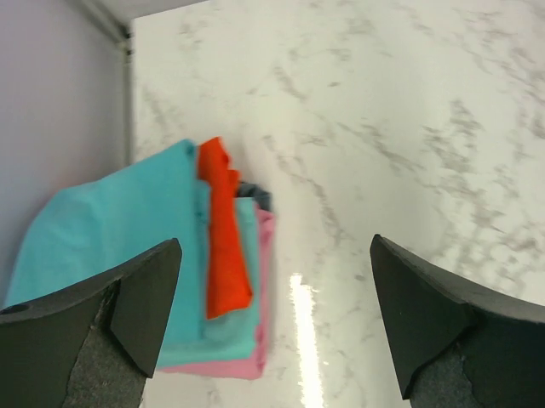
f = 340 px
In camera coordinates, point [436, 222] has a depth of 38.8 cm.
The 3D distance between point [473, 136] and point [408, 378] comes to 37.1 cm.
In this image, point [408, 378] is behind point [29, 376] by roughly 4.6 cm.
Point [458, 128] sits 39.9 cm from the camera.
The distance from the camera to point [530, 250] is 36.6 cm.
